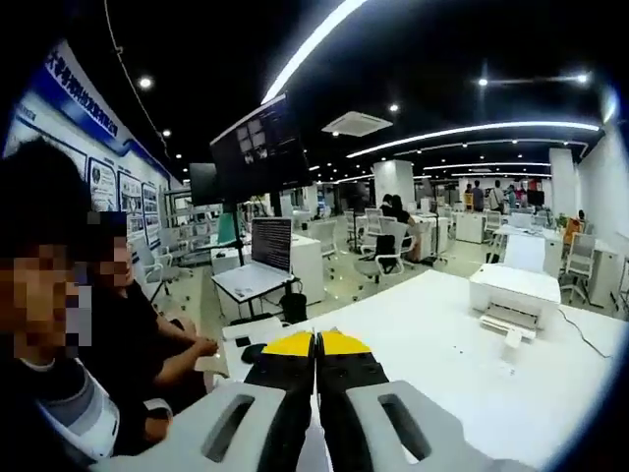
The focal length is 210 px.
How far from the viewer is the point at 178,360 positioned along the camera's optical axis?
22.53 inches

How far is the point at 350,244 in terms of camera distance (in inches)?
200.70

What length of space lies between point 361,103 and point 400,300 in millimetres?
3147

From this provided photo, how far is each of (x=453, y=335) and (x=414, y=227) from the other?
3104 millimetres

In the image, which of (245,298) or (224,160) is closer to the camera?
(245,298)

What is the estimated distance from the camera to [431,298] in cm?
80.1

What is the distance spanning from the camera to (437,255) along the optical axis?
358.4 cm

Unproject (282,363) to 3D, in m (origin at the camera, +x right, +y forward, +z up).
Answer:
(-0.013, 0.074, -0.052)

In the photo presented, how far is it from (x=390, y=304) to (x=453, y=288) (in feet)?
1.218

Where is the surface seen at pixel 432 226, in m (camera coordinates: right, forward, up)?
(2.213, 3.443, 0.227)

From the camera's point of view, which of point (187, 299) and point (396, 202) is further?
point (396, 202)

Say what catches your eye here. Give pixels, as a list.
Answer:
- white printer (515,293)

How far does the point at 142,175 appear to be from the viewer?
2462mm

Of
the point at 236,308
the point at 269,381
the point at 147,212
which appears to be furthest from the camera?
the point at 147,212

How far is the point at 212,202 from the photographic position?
1.515 m

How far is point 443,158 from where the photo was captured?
5071 millimetres

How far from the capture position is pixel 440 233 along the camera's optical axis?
368.0 cm

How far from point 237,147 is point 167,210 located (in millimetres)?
4569
